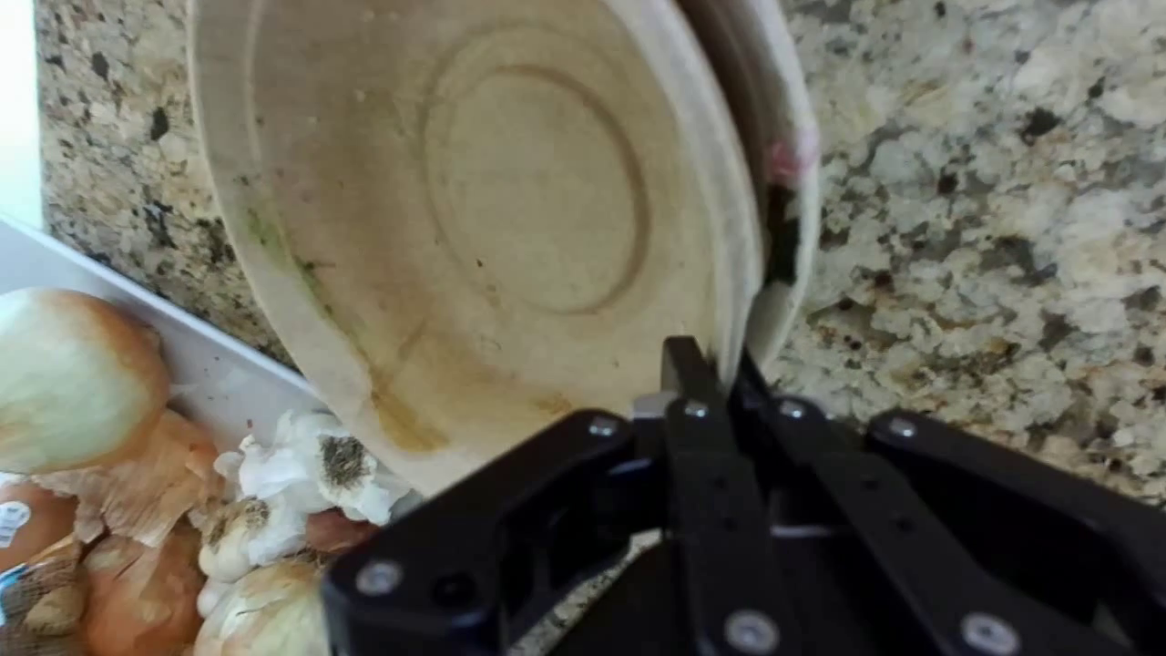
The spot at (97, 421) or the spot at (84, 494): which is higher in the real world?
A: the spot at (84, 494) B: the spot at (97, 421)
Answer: B
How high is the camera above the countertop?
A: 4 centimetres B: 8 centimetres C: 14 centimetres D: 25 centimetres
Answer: D
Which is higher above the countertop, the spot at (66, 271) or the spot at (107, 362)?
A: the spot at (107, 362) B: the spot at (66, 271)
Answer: A
